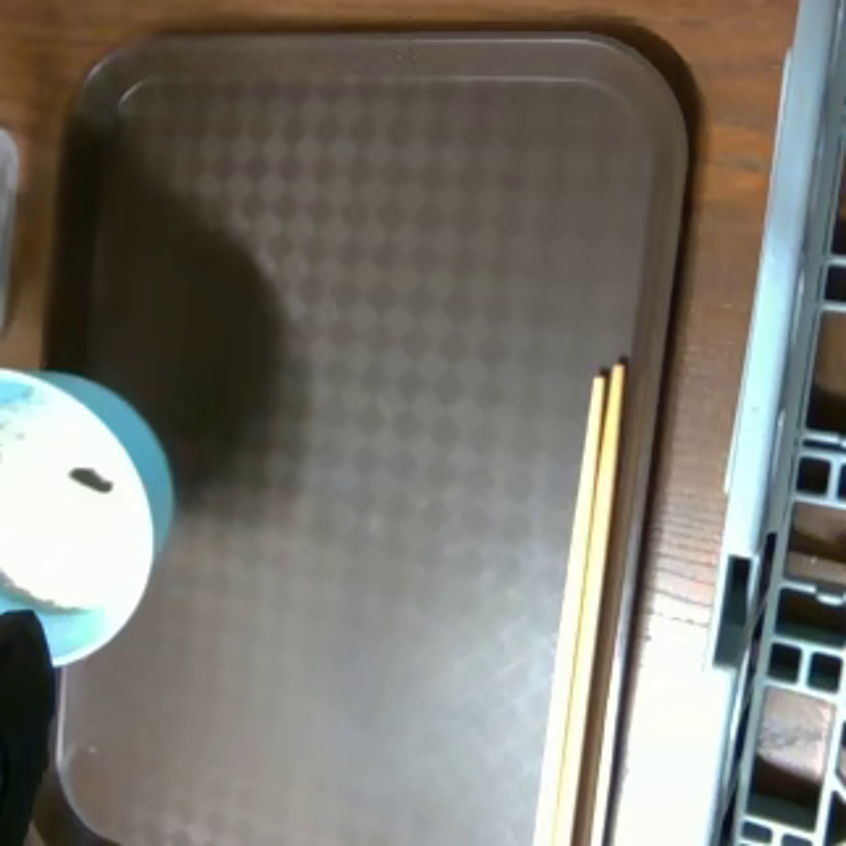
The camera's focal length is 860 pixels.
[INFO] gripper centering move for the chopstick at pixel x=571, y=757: 2.9 cm to the right / 21.0 cm down
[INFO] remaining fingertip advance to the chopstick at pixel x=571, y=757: 17.2 cm
